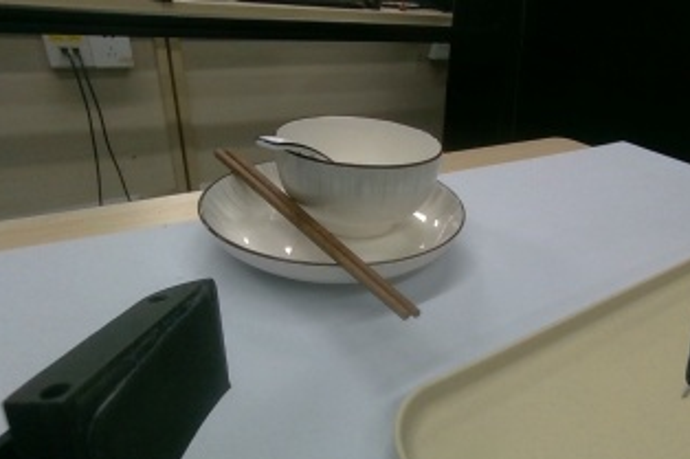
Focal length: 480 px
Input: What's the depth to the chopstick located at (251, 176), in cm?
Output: 33.8cm or so.
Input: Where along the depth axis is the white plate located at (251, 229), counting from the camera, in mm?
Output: About 338mm from the camera.
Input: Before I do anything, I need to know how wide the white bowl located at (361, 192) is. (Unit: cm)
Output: Something like 10.0cm.
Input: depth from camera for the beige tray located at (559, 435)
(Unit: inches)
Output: The beige tray located at (559, 435) sits about 8.2in away.
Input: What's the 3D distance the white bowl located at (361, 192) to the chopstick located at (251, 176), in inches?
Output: Around 3.8in, point to point.
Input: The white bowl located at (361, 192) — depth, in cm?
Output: That's 29.0cm.
